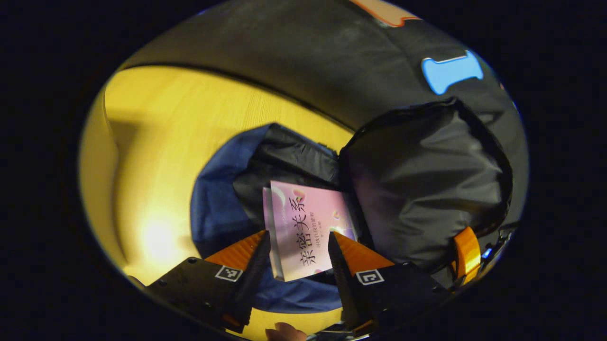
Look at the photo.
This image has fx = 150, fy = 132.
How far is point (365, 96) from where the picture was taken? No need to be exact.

~31 cm

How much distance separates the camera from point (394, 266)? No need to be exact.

~7 cm

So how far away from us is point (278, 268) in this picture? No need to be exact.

~14 cm

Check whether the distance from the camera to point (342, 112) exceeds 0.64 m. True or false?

false

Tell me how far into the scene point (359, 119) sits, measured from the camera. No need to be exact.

~42 cm

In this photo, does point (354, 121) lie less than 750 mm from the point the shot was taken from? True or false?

true

